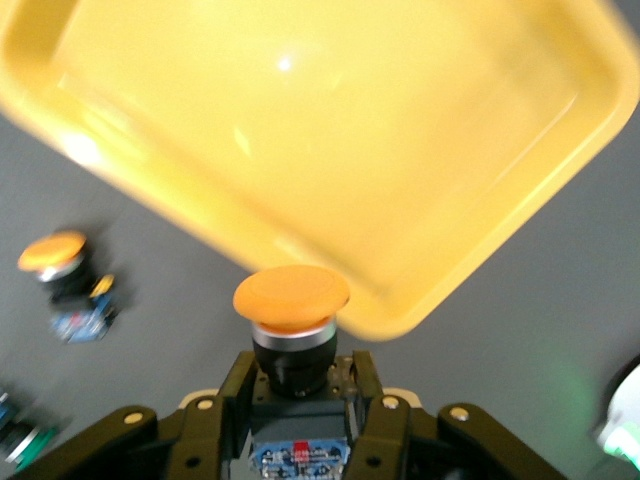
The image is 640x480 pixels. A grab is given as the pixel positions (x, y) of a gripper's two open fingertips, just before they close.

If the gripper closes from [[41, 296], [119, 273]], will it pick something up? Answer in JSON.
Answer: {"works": true}

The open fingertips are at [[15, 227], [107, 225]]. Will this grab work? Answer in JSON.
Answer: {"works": false, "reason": "slips"}

